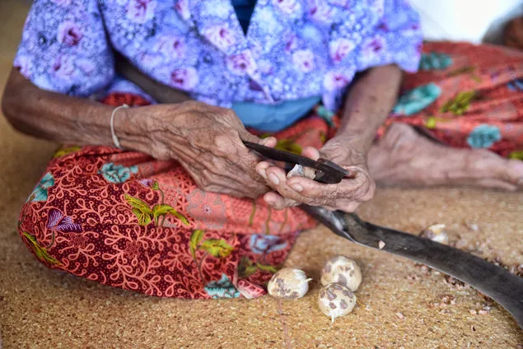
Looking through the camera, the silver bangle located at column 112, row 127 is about 96 cm away.
